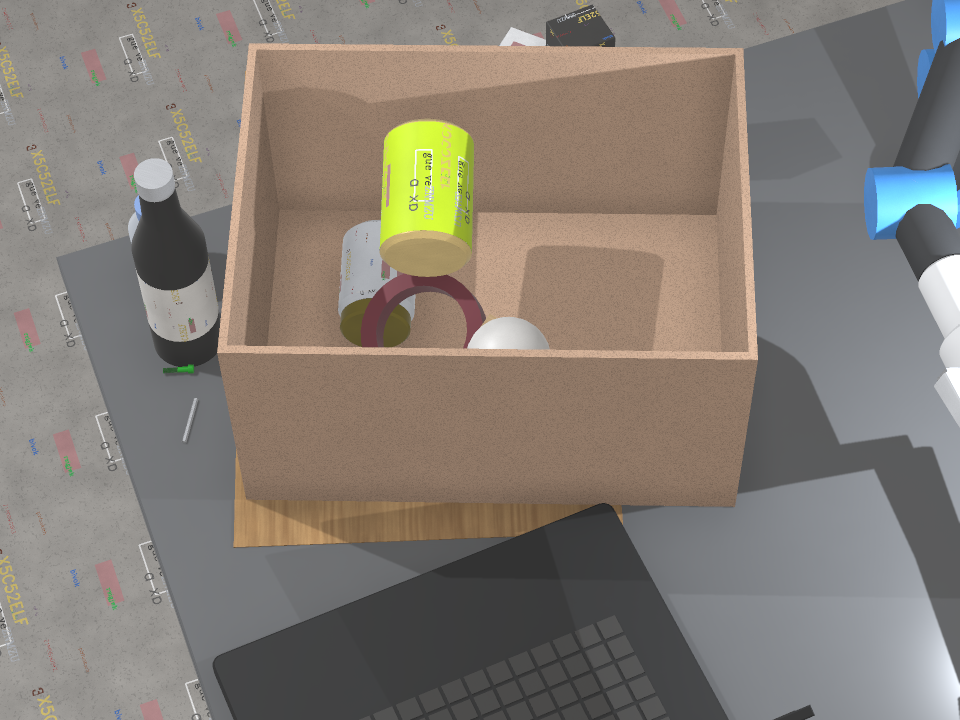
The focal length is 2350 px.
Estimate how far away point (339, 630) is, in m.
1.84
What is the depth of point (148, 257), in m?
1.88
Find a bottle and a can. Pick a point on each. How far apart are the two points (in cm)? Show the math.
Bottle: at (173, 271), depth ≈ 188.1 cm
Can: at (427, 198), depth ≈ 186.4 cm
Gap across the image ≈ 21.2 cm
Depth gap = 188.1 - 186.4 = 1.7 cm
Total distance = √(gap across the image² + depth gap²) = √(21.2² + 1.7²) = 21.3 cm
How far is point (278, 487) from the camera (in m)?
1.91
